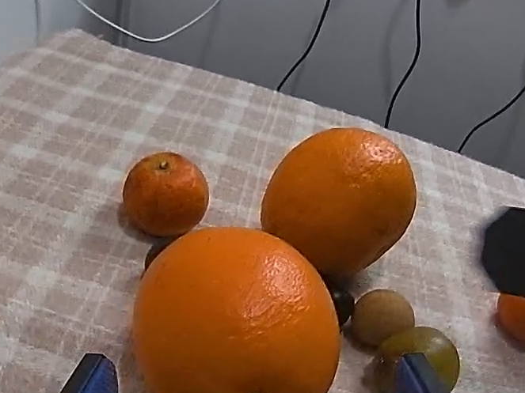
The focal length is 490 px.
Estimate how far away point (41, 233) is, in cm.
20.2
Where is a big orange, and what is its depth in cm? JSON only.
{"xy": [237, 338], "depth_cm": 12.1}
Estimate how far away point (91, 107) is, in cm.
28.5
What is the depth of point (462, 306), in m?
0.241
